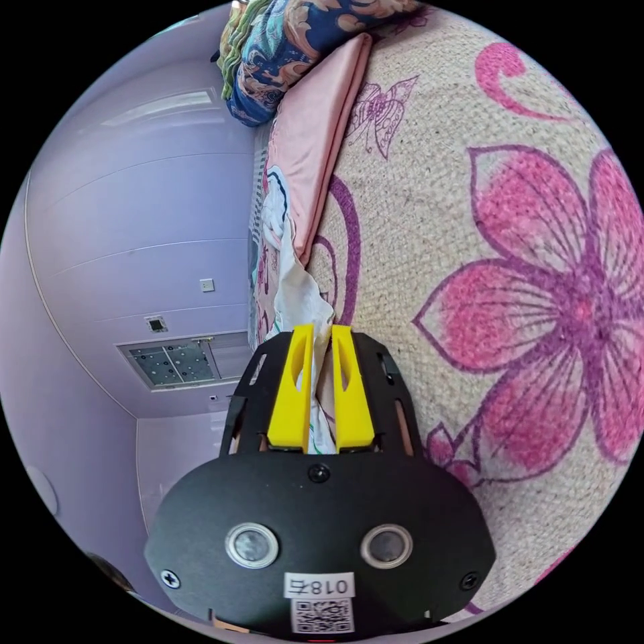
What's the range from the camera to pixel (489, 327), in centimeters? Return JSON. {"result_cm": 5.5}
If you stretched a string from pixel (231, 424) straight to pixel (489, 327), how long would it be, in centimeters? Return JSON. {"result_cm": 10.6}
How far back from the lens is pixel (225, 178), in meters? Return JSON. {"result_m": 0.832}
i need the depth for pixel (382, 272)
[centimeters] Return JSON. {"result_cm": 11.3}
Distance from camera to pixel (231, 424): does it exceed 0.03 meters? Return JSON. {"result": true}
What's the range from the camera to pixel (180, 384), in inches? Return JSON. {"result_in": 78.3}
